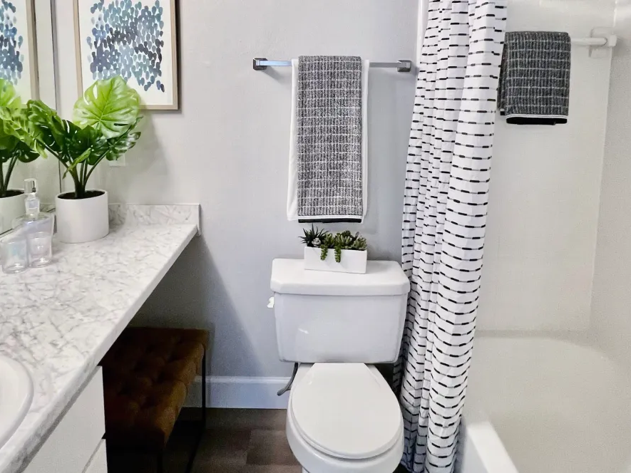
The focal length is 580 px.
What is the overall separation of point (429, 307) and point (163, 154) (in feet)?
3.68

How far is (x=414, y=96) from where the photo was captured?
6.91 feet

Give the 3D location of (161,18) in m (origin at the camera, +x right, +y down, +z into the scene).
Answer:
(-0.55, -0.77, 2.04)

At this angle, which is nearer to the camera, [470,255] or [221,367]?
[470,255]

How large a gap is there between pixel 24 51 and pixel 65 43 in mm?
196

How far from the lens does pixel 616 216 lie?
2073 millimetres

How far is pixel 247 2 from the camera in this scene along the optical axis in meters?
2.05

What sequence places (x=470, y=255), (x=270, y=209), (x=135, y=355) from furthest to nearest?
(x=270, y=209), (x=135, y=355), (x=470, y=255)

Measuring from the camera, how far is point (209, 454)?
206 centimetres

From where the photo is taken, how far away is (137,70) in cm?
207

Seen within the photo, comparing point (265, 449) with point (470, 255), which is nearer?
point (470, 255)

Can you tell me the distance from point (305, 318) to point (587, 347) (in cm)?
107

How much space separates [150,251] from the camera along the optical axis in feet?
6.01

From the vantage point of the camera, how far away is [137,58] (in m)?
2.06

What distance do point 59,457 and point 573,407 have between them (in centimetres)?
175

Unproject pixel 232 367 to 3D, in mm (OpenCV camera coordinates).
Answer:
(-338, 536, 2340)

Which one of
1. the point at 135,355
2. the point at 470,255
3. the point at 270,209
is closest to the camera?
the point at 470,255

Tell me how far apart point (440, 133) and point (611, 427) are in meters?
1.14

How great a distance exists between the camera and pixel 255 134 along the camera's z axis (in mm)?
2135

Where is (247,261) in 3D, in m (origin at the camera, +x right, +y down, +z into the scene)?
(-0.26, 0.10, 2.24)

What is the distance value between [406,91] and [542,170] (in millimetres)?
590

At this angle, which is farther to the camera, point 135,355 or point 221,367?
point 221,367

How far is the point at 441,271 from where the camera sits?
1.62m
